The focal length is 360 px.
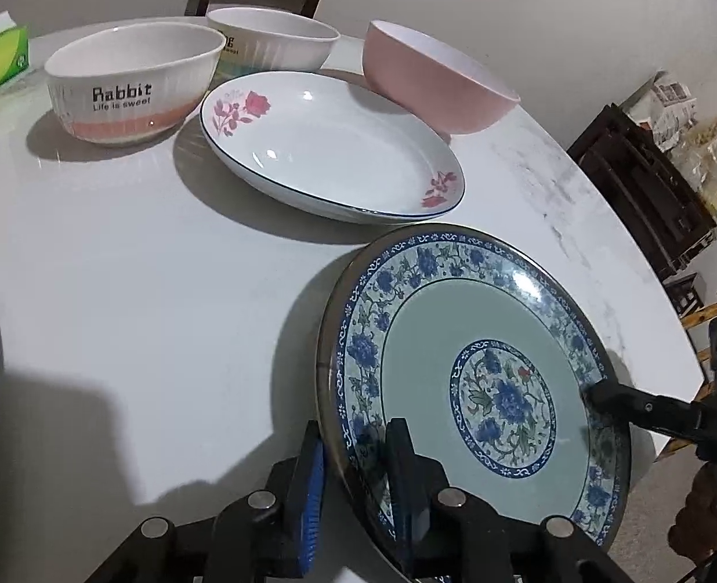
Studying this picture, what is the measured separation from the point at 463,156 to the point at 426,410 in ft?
0.88

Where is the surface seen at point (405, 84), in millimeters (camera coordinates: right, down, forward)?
(36, -165, 247)

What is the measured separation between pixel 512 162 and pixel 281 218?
1.054 feet

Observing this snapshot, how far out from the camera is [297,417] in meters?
0.12

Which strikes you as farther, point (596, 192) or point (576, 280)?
point (596, 192)

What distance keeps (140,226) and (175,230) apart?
1.9cm

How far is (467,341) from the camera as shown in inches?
6.62

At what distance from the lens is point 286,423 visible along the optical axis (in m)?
0.12

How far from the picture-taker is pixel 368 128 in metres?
0.27

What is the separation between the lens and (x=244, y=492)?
0.10 meters

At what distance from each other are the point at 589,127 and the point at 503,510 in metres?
2.35

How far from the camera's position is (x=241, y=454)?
0.11m

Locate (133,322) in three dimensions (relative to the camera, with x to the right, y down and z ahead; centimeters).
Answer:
(-8.7, 0.9, 11.9)

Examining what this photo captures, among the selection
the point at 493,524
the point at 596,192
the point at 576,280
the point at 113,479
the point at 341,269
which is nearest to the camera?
the point at 493,524

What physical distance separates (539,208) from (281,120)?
0.26m

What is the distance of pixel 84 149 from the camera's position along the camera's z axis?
6.29 inches

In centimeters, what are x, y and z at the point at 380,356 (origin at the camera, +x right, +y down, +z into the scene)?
(0.9, 2.5, 13.8)

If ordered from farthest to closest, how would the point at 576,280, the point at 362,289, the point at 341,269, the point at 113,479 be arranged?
the point at 576,280, the point at 341,269, the point at 362,289, the point at 113,479

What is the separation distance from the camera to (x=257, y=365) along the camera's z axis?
0.422ft

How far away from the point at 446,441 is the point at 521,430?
4.8 centimetres

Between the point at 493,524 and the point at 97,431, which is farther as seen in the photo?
the point at 97,431

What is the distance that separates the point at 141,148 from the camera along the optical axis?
0.575 ft

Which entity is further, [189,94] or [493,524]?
[189,94]
